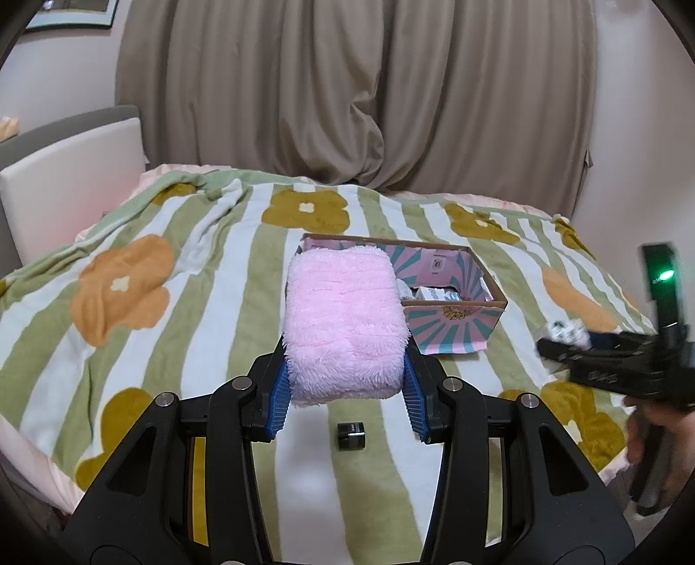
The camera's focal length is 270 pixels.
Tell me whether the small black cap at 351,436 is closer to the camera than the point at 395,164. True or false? true
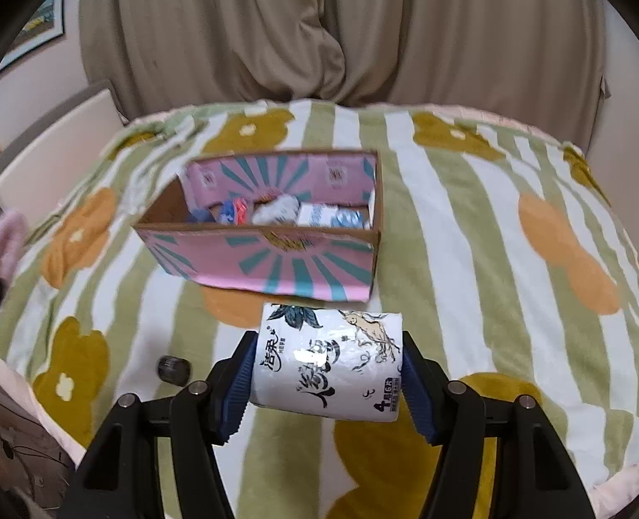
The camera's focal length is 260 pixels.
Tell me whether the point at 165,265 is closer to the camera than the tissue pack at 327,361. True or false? false
